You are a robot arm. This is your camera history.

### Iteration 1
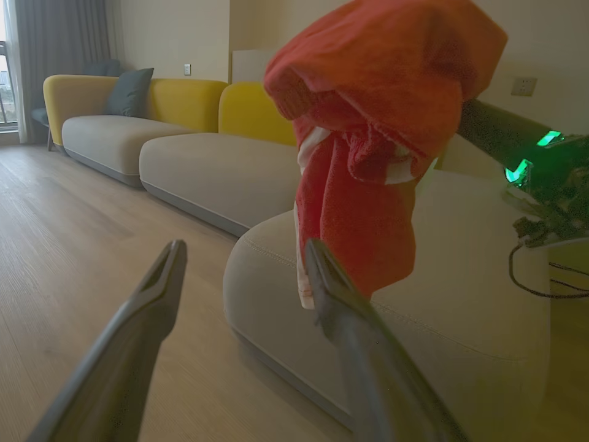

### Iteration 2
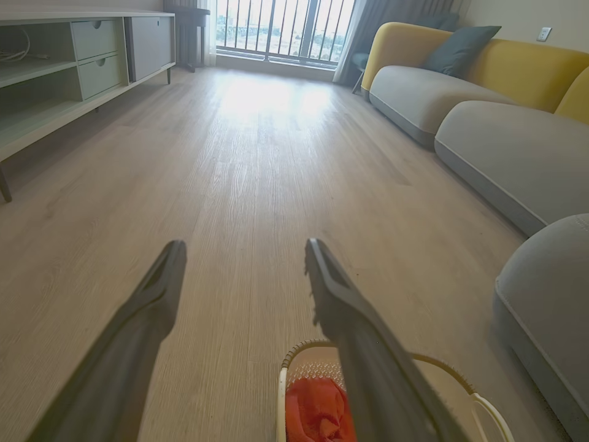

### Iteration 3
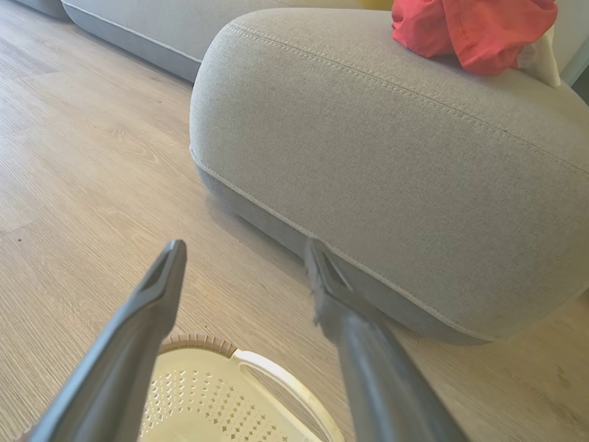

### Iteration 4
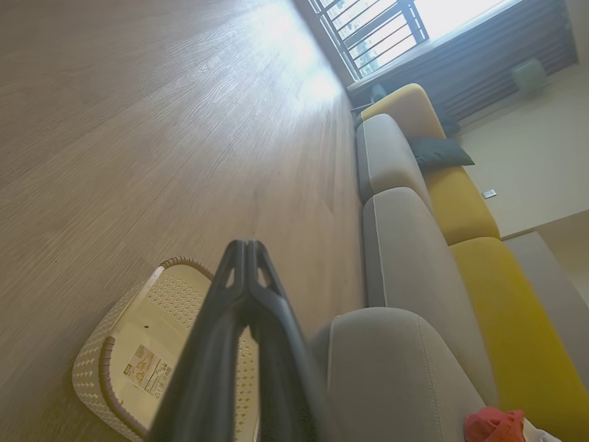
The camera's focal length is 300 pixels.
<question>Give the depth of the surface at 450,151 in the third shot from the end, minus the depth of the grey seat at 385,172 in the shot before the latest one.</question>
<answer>1.27 m</answer>
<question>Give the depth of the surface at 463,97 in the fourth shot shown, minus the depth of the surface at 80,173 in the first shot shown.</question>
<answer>1.55 m</answer>
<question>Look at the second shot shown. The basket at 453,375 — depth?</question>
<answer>approx. 0.50 m</answer>
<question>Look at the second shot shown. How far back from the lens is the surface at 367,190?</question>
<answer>approx. 1.34 m</answer>
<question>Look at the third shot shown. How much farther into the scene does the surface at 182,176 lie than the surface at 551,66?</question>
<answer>approx. 0.25 m</answer>
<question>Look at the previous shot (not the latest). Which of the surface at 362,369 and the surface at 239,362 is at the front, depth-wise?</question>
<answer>the surface at 362,369</answer>
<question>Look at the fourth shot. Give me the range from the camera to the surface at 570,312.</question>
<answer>approx. 1.73 m</answer>
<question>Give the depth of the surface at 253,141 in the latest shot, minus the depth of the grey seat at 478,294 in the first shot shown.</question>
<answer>0.64 m</answer>
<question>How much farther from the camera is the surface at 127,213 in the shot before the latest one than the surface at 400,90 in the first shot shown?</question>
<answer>0.37 m</answer>
